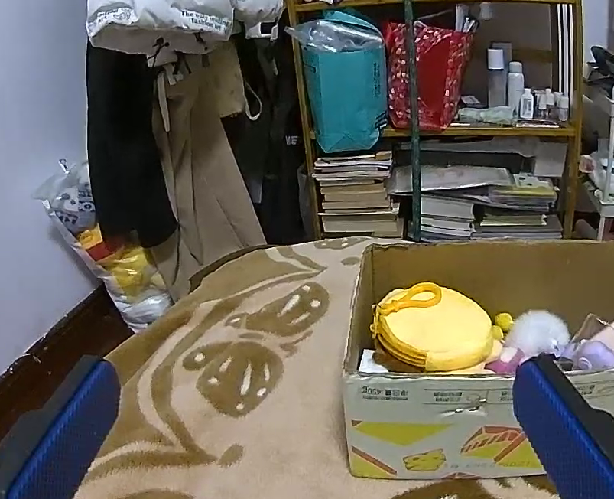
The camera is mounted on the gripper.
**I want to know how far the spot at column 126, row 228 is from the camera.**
41.9 inches.

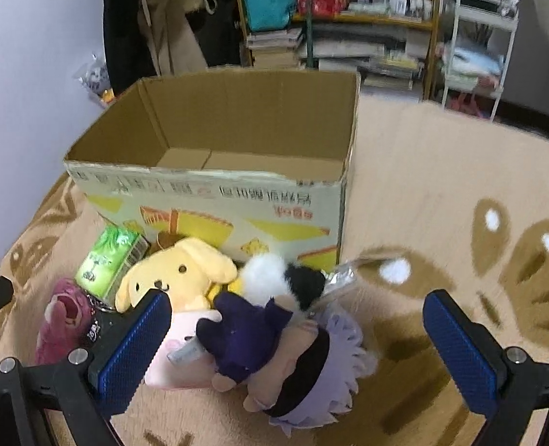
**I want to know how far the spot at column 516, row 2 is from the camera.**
16.8 inches.

